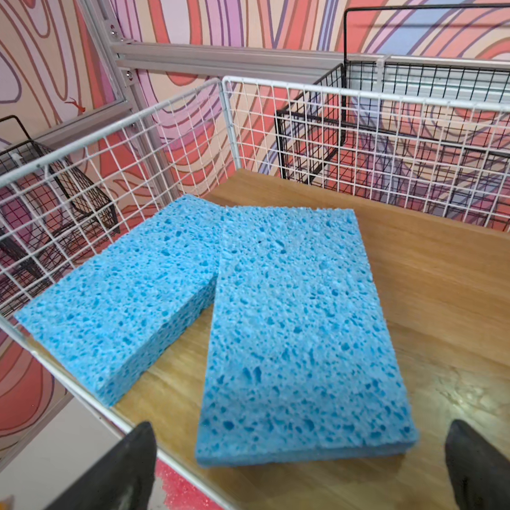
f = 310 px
Input: Left/right offset of the blue sponge at <306, 395> with respect to the end effector? (in mm) Roughly is fine. Positive means right.
Output: +5
Input: Going 30 millimeters along the direction the fingers point: short of the blue sponge at <306, 395> still? (Y/N)
Output: N
